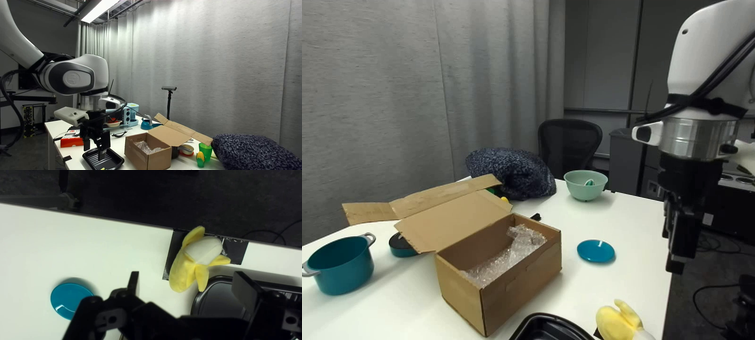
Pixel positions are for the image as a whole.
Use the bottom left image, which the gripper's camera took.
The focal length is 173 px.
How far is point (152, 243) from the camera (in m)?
0.346
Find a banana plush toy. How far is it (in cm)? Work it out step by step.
Position in the image: (180, 274)
Endpoints: (170, 288), (218, 238)
Size in pixels = √((218 − 170)² + (288 − 238)²) = 69 px
Real size ≈ 11.8 cm
Depth = focal length × real size ÷ size in pixels = 173 × 11.8 ÷ 69 = 29.6 cm
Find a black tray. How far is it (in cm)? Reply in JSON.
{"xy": [218, 299], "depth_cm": 37.3}
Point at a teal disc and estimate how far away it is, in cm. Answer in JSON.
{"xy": [68, 299], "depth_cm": 38.3}
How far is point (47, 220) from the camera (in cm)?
33.5
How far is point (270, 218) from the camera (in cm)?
107.9
